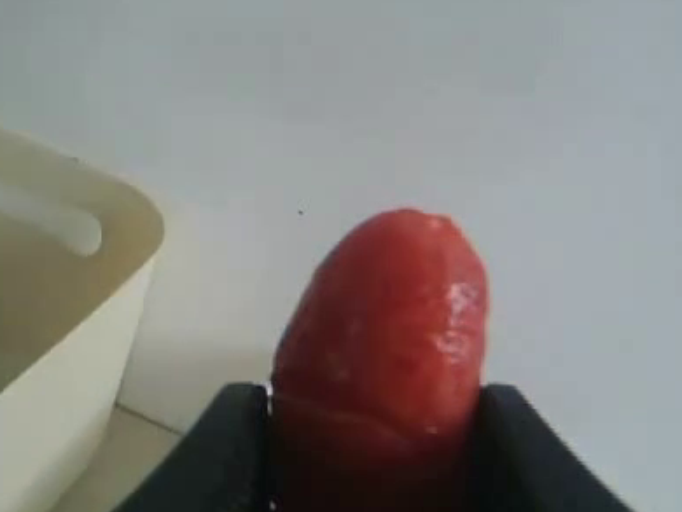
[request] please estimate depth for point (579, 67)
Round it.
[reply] Depth: 14 inches.
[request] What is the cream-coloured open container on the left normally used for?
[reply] Holding or storing items
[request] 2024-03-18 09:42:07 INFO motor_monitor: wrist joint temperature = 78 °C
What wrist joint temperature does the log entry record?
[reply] 78 °C
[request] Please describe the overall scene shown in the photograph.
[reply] A rounded red object is held between the dark fingers of a gripper at the bottom of the view. A cream-coloured open container with a slot in its side stands on the left. The background is a plain, pale grey-white surface.
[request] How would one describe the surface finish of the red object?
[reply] Smooth and shiny
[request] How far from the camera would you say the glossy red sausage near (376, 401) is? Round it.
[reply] Estimated at 4 inches.
